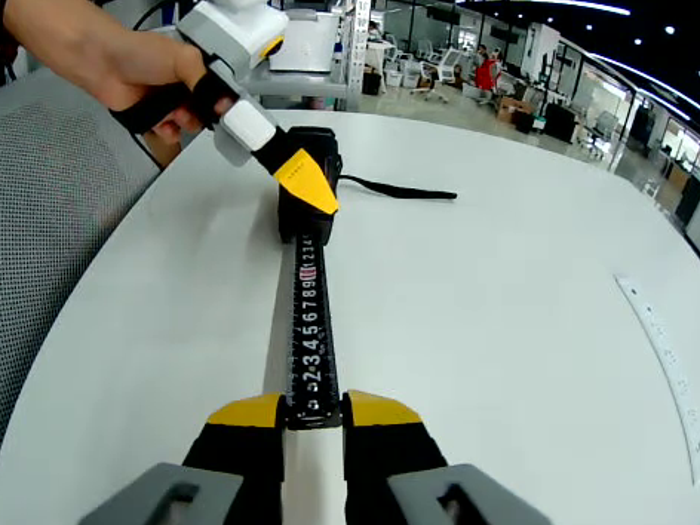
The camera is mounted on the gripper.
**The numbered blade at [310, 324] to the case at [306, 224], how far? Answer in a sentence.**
A straight line from the numbered blade at [310, 324] to the case at [306, 224] would be 10.1 centimetres long.

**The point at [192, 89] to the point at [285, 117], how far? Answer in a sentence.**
A straight line from the point at [192, 89] to the point at [285, 117] would be 36.9 centimetres long.

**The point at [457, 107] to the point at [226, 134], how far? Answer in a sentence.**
A straight line from the point at [457, 107] to the point at [226, 134] would be 453.9 centimetres long.

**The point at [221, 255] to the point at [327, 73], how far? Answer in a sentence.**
A straight line from the point at [221, 255] to the point at [327, 73] would be 112.8 centimetres long.

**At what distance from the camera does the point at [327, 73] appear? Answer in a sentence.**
The camera's distance to the point at [327, 73] comes out to 108.7 centimetres.

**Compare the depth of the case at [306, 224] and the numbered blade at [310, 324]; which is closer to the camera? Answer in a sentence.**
Of the case at [306, 224] and the numbered blade at [310, 324], the shallower in depth is the numbered blade.

